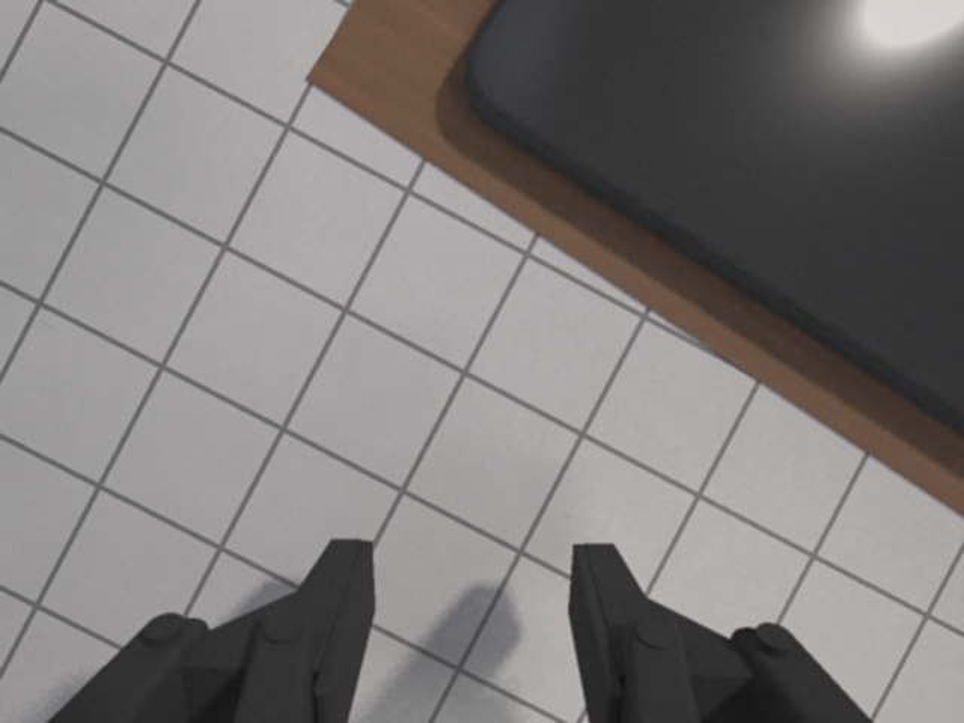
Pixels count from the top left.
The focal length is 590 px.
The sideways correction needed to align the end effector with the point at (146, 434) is 2.5 inches to the left.
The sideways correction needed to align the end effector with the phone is 2.1 inches to the right.
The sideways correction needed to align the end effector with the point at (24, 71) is 3.4 inches to the left.
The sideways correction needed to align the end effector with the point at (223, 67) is 1.9 inches to the left.
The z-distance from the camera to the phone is 4.2 inches.
